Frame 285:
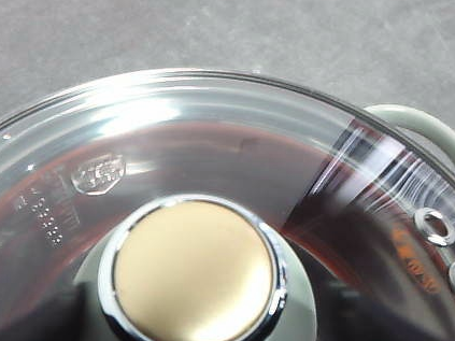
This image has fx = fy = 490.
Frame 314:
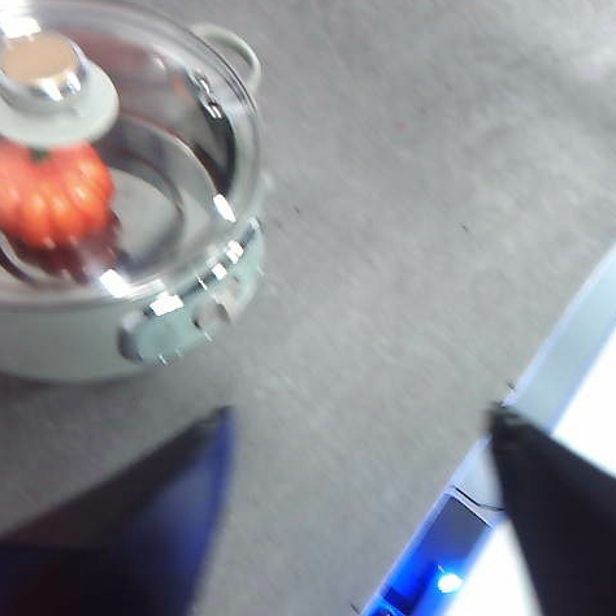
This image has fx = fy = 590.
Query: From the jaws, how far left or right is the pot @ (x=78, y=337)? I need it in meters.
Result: left: 0.164 metres
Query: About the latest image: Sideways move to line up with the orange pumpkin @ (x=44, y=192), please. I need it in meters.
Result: left: 0.203 metres
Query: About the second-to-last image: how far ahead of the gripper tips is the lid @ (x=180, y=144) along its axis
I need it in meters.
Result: about 0.103 metres
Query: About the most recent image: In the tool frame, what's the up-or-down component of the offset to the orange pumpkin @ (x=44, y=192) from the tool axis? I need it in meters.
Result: up: 0.006 metres
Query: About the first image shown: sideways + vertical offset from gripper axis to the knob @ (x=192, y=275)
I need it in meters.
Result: left: 0.004 metres; up: 0.010 metres
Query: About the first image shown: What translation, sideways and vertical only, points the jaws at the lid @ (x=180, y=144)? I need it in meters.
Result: left: 0.013 metres; up: 0.016 metres
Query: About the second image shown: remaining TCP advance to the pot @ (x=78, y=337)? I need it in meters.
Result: about 0.202 metres
